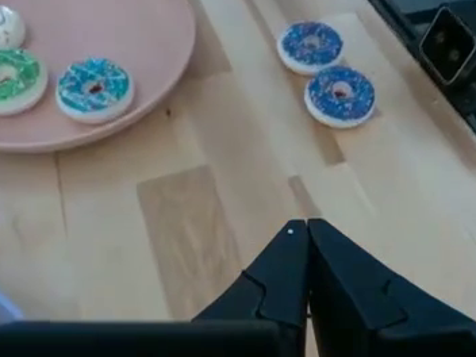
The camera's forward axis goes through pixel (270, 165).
<question>Where would the blue donut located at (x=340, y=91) be in the camera's coordinate system (x forward, y left, z up)? Give x, y, z in cm.</question>
<answer>(31.0, -5.0, 5.2)</answer>
